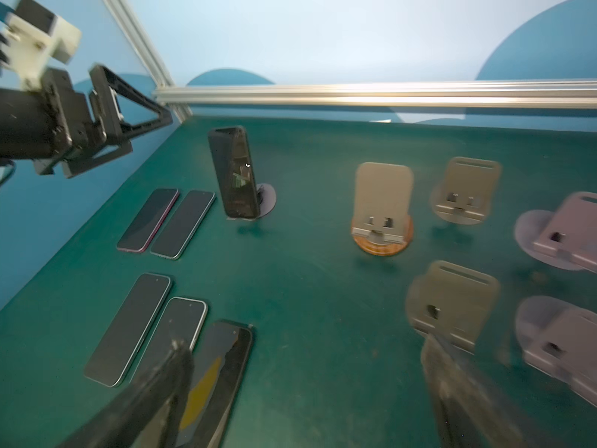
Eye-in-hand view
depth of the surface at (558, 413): 0.246 metres
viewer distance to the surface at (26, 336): 0.445 metres
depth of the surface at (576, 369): 0.236 metres
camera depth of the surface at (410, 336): 0.308 metres
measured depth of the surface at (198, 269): 0.438 metres
